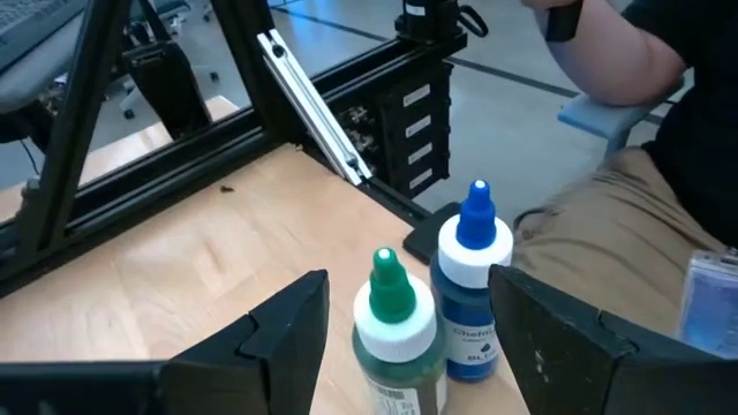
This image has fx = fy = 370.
Estimate the distance from the camera to the point at (99, 92).

10.8 in.

Which object lies further away from the lens, the green-capped bottle near (392, 329) or the point at (195, 285)?

The point at (195, 285).

Work out how far the point at (720, 43) is from the camera's viewpoint.

17.4 in.

What's the distance to the point at (352, 197) from the camera position?

11.8 in.

Need depth of the point at (85, 27) from the camera.

9.8 in.

